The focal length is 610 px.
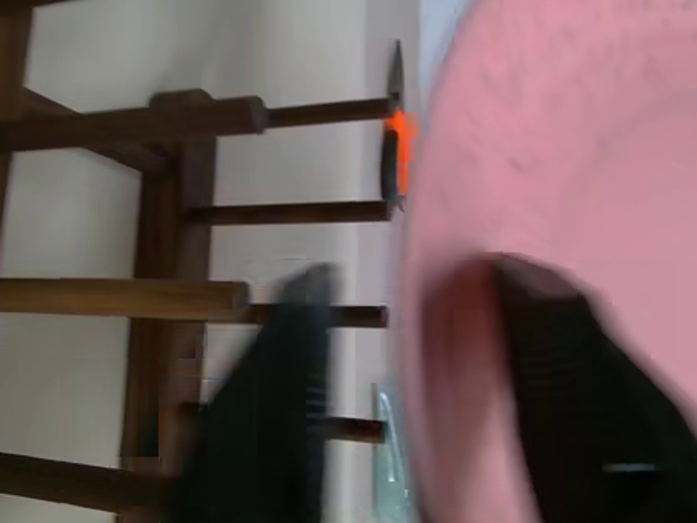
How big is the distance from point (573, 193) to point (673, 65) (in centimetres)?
4.5

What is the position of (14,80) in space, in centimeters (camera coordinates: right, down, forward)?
(-8.0, -4.3, 14.4)

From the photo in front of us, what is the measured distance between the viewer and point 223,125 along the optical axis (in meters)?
0.120

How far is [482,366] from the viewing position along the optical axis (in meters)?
0.092

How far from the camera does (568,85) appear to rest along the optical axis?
0.405 feet

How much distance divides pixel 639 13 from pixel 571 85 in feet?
0.085

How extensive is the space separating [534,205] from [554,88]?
0.080ft

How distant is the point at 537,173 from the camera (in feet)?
0.393

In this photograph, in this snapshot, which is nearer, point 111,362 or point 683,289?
point 683,289

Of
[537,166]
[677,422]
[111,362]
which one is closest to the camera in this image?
[677,422]

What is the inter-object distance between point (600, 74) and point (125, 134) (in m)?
0.101

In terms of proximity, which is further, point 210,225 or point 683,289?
point 210,225

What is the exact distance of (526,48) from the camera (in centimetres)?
11.2

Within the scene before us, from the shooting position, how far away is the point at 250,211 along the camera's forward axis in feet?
0.678

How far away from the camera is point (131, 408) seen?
19.7 cm

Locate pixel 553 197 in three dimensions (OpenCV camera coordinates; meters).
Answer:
(0.041, -0.013, 0.123)

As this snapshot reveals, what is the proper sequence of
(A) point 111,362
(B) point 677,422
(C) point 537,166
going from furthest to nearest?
1. (A) point 111,362
2. (C) point 537,166
3. (B) point 677,422

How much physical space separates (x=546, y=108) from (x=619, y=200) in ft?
0.092

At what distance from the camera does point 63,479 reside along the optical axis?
11.5 centimetres

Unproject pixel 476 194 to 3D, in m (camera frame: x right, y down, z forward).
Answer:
(0.022, -0.011, 0.103)

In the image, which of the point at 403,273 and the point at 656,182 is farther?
the point at 656,182

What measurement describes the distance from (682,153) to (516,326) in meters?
0.088

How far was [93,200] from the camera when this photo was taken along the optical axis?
186mm
